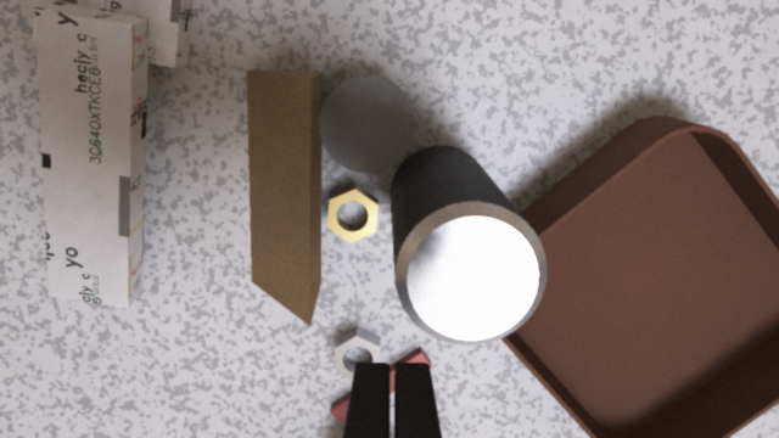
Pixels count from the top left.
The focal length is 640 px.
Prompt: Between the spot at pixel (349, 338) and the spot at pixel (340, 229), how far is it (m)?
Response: 0.064

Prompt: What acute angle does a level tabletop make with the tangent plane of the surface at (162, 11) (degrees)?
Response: 0

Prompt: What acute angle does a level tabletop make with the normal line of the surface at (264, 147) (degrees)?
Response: 34

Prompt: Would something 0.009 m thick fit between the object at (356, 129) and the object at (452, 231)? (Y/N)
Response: N

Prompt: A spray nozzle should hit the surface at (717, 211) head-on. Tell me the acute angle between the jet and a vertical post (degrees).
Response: 0

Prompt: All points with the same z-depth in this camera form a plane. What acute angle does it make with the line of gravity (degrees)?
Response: 75

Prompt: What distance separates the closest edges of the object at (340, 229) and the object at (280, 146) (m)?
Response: 0.004

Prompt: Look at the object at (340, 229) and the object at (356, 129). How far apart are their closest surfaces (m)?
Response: 0.012

